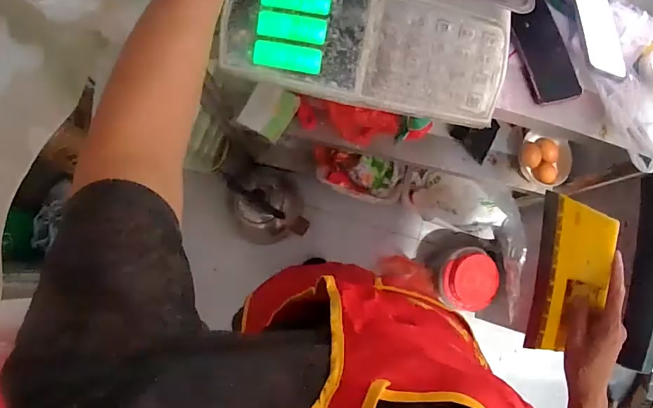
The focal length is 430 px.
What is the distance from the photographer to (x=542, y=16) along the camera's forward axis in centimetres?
48.8

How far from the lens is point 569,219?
46.2 centimetres

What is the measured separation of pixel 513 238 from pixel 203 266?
2.996ft

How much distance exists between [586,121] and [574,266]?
193 mm

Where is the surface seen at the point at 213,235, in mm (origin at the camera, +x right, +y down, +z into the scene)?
(-336, 97, 1269)

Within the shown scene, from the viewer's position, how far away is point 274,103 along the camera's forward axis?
2.512ft

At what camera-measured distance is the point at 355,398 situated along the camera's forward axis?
213mm

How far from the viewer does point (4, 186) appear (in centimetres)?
69.7

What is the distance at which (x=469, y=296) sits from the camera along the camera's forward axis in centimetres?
107.3

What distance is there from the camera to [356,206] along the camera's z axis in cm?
127.8

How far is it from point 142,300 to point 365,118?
26.39 inches

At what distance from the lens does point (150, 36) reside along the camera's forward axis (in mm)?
276

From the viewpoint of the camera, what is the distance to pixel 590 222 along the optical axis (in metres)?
0.426

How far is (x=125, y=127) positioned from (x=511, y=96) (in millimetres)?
443

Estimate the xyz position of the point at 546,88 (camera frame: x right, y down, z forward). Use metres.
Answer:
(0.285, -0.139, 0.487)

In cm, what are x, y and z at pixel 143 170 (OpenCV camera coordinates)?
(-12.6, -2.3, 27.9)
